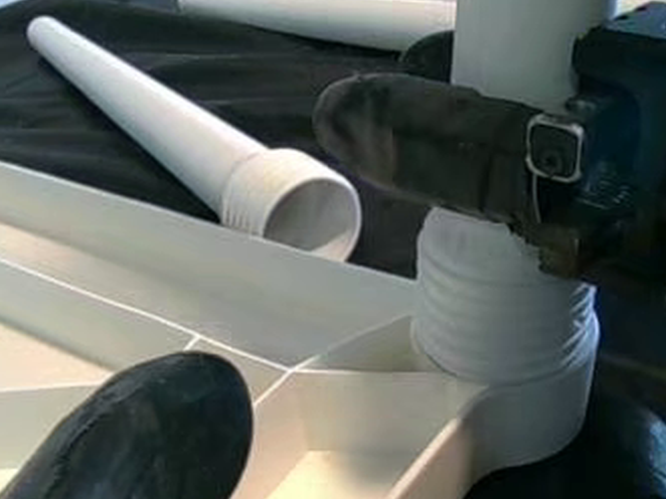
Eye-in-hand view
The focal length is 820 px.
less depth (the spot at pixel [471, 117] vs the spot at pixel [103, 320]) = spot at pixel [471, 117]
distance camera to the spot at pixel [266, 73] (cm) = 52
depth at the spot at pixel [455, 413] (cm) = 21
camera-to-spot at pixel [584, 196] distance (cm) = 15
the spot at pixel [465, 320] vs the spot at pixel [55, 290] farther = spot at pixel [55, 290]
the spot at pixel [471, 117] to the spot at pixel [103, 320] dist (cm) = 16
